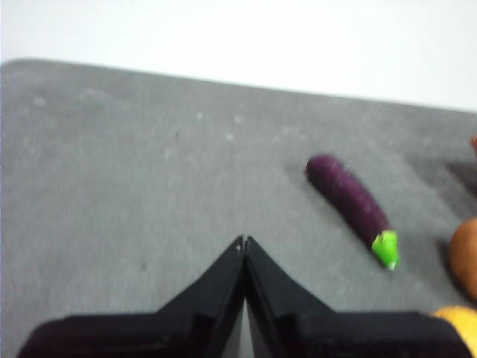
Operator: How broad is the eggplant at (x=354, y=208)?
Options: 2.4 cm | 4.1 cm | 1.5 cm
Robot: 4.1 cm
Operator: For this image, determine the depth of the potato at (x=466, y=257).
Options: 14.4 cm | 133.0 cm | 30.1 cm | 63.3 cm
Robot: 30.1 cm
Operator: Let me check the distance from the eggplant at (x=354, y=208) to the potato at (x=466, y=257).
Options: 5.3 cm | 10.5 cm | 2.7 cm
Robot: 10.5 cm
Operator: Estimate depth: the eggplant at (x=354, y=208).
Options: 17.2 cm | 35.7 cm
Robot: 35.7 cm
